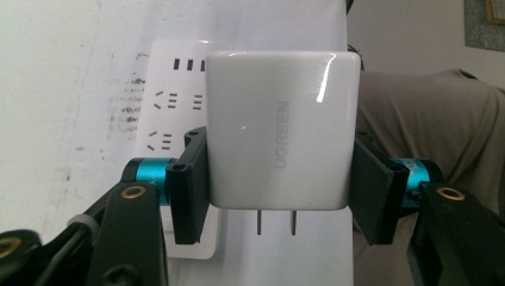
<question>Do you know how wide the white charger block is?
A. 1.8 cm
B. 5.0 cm
C. 3.0 cm</question>
<answer>B. 5.0 cm</answer>
<question>Report the depth value at the white charger block.
A. 4.8 cm
B. 8.4 cm
C. 14.7 cm</question>
<answer>B. 8.4 cm</answer>
<question>Estimate how far from the lens the white power strip is.
A. 154.9 cm
B. 85.0 cm
C. 46.6 cm
D. 25.6 cm</question>
<answer>D. 25.6 cm</answer>
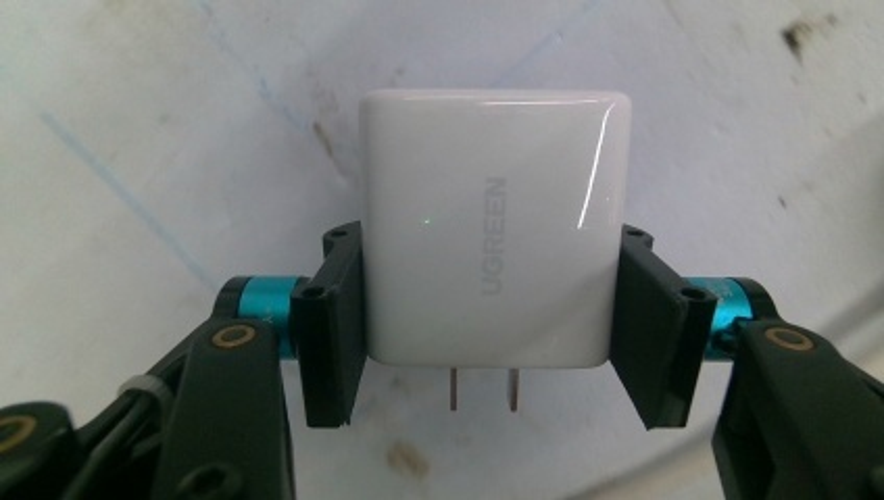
<question>Report the depth value at the white charger block.
A. 15.2 cm
B. 8.3 cm</question>
<answer>B. 8.3 cm</answer>
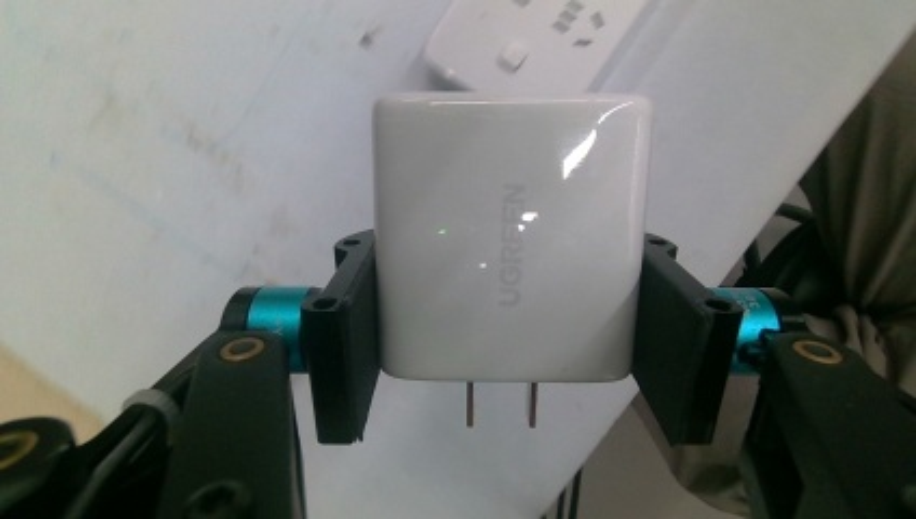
<question>Report the depth value at the white charger block @ (510, 176).
A. 1.8 cm
B. 8.4 cm
C. 3.0 cm
D. 5.0 cm</question>
<answer>B. 8.4 cm</answer>
